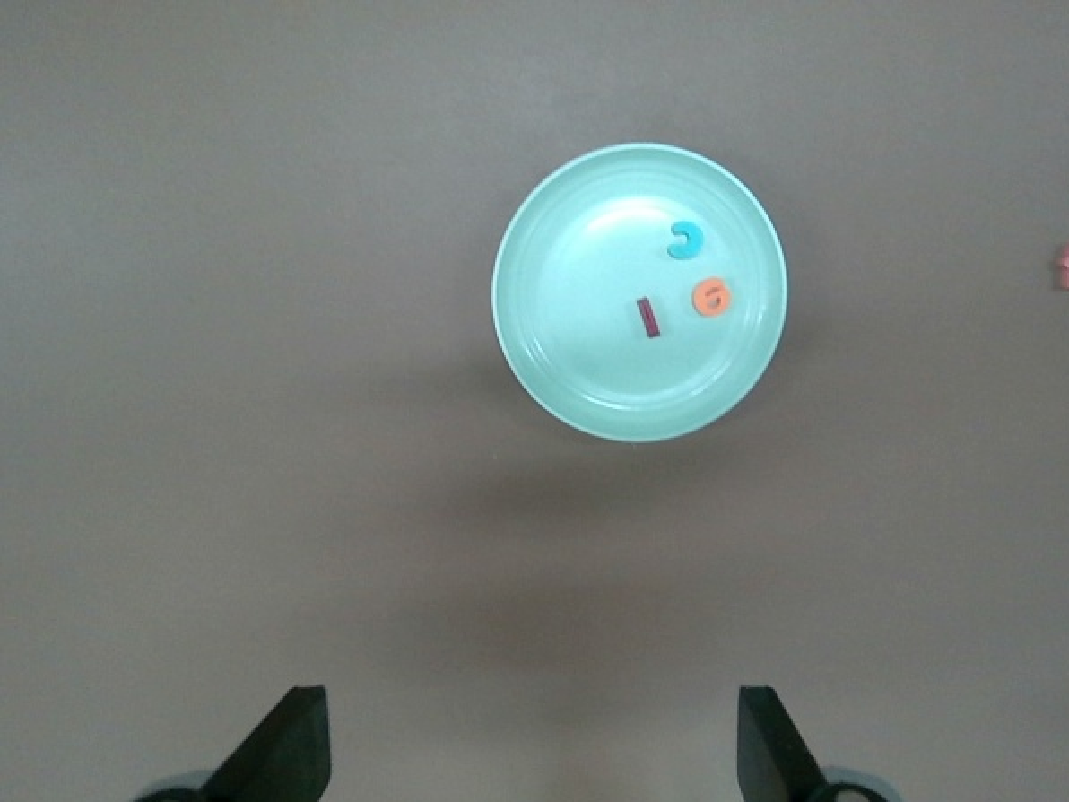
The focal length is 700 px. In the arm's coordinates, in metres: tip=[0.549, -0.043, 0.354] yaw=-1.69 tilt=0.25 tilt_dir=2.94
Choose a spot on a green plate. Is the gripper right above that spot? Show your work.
Green plate: pixel (632, 223)
Where the gripper would land: (574, 362)
Offset right in the picture ≈ 0.041 m
Offset up in the picture ≈ 0.096 m
Picture right, in the arm's axes = (cos(yaw), sin(yaw)) = (cos(-1.69), sin(-1.69)) = (-0.119, -0.993)
Picture up, in the arm's axes = (-sin(yaw), cos(yaw)) = (0.993, -0.119)
Move = offset right × picture right + offset up × picture up = 0.041 × (-0.119, -0.993) + 0.096 × (0.993, -0.119) = (0.090, -0.052) m
Target = tip + move = (0.549, -0.043) + (0.090, -0.052) = (0.639, -0.095) m
Length of the move = √(0.090² + (-0.052)²) = 0.104 m
Lined up (within 0.02 m)? 0.104 ≥ 0.02, so no
